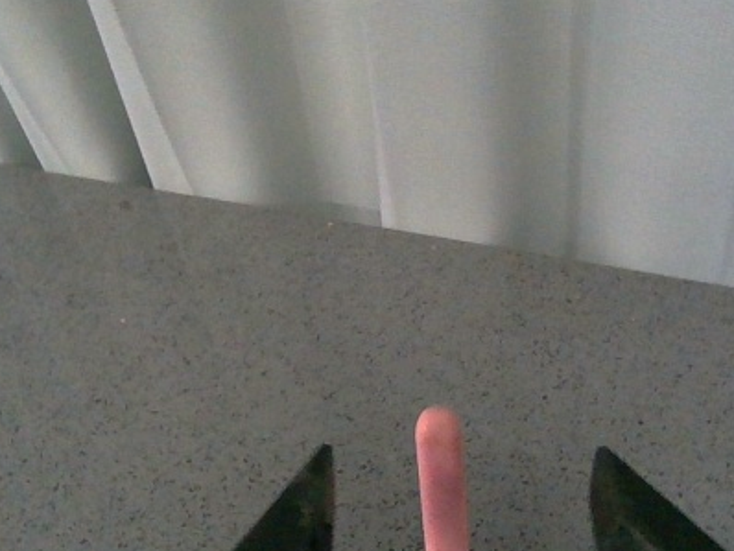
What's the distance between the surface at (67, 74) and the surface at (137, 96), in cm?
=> approx 7.3cm
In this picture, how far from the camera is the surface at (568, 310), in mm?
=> 429mm or so.
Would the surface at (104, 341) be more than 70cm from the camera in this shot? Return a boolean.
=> false
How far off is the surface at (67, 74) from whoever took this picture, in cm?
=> 57.8cm, roughly.
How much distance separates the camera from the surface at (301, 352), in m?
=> Looks like 0.437m.
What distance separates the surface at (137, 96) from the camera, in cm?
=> Depth: 55.1cm.
